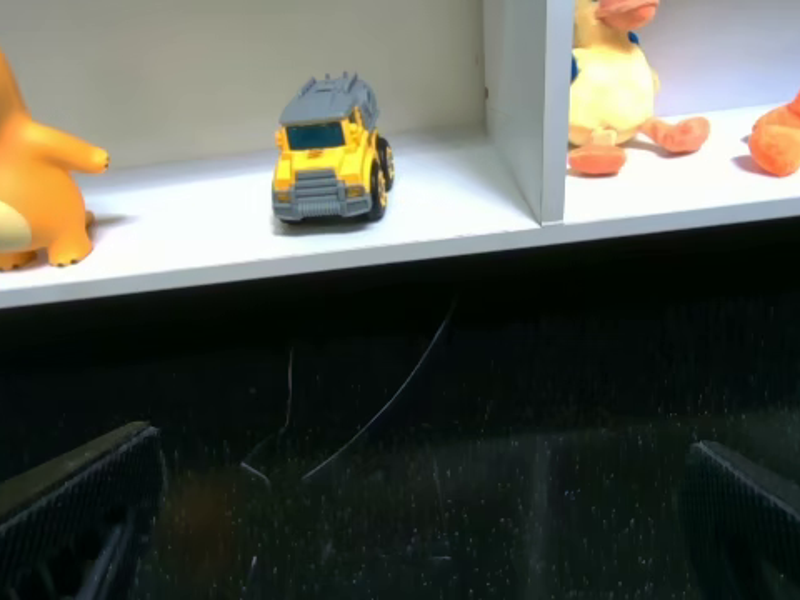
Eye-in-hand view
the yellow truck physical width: 2.8 inches
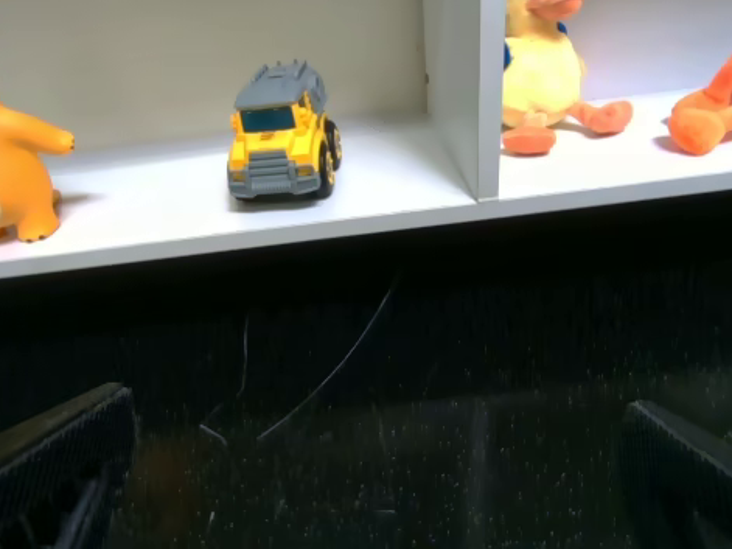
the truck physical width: 2.9 inches
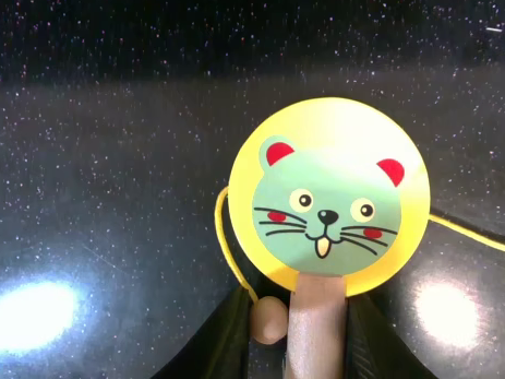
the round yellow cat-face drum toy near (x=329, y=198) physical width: 2.0 inches
